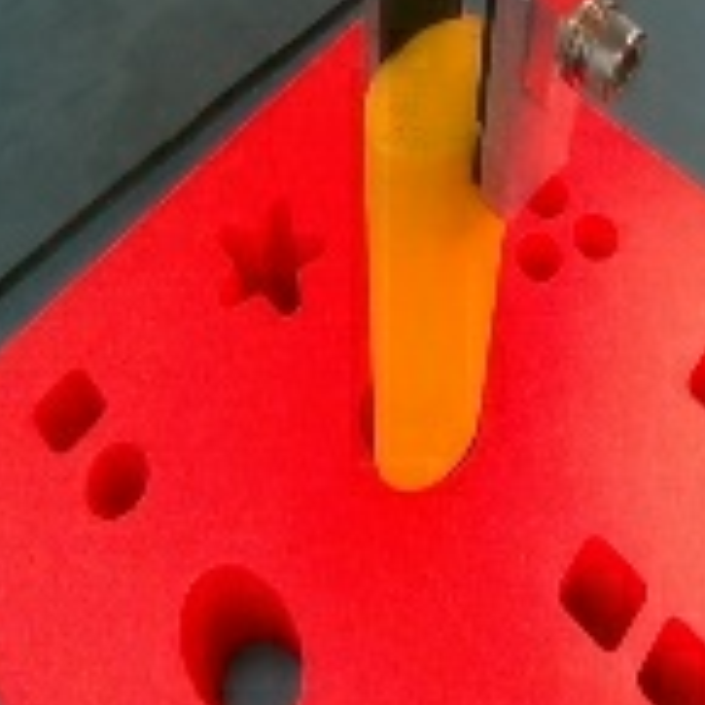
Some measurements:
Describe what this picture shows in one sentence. A gripper holds an orange-yellow peg at a red board that has a star-shaped cutout and several other holes in it.
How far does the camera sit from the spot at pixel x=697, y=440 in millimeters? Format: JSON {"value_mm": 213}
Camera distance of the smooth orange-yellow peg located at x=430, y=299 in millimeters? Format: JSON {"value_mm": 164}
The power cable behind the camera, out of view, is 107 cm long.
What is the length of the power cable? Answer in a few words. 107 cm
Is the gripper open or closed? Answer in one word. Closed
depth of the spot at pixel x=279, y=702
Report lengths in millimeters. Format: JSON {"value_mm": 241}
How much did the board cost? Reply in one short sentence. I can't tell its price from the photo.
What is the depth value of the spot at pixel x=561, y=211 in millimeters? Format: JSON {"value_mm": 259}
